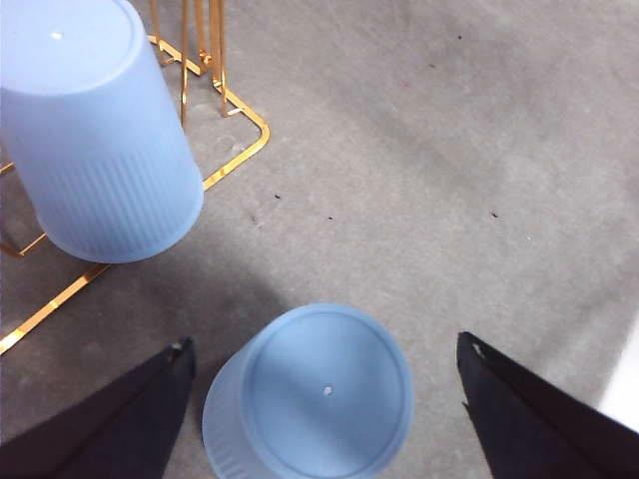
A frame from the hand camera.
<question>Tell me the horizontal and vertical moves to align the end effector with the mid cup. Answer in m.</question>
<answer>Left 0.083 metres; up 0.051 metres</answer>
